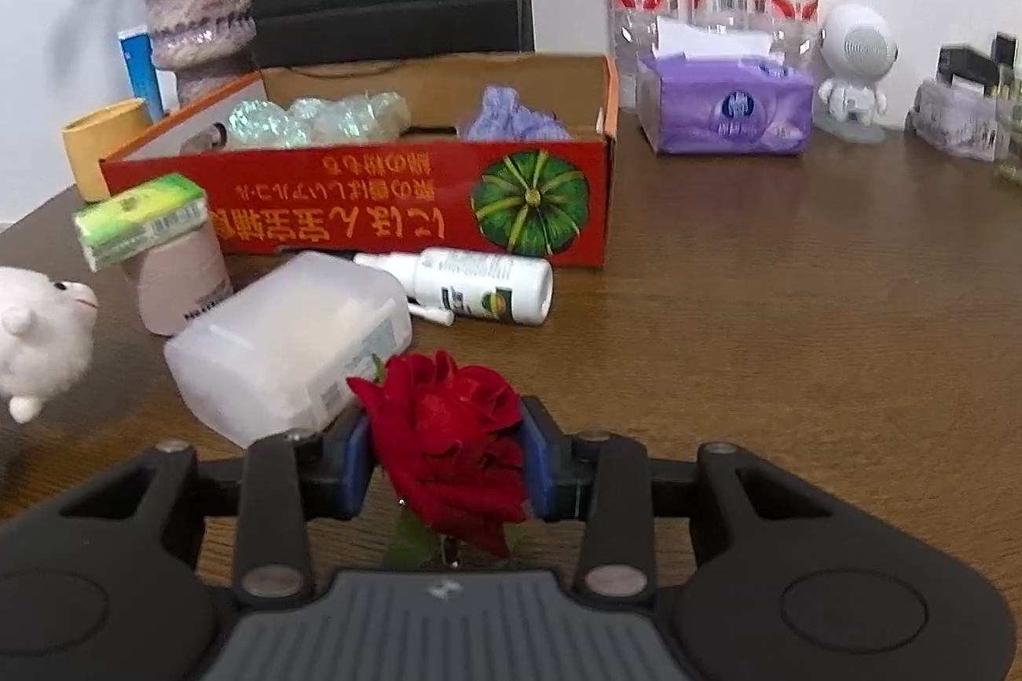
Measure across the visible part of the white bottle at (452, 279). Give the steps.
Physical size ≈ 2.8 cm
Endpoints: (449, 309), (456, 249)
Size in the image = √((456 - 449)² + (309 - 249)²) = 60 px
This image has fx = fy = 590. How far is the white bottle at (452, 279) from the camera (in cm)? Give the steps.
Depth = focal length · physical size / size in the image = 590 · 2.8 / 60 = 27.5 cm
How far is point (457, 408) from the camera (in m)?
0.12
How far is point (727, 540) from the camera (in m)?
0.06
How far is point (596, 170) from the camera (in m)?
0.27
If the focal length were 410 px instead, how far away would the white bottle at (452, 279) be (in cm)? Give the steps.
Depth = focal length · physical size / size in the image = 410 · 2.8 / 60 = 19.1 cm
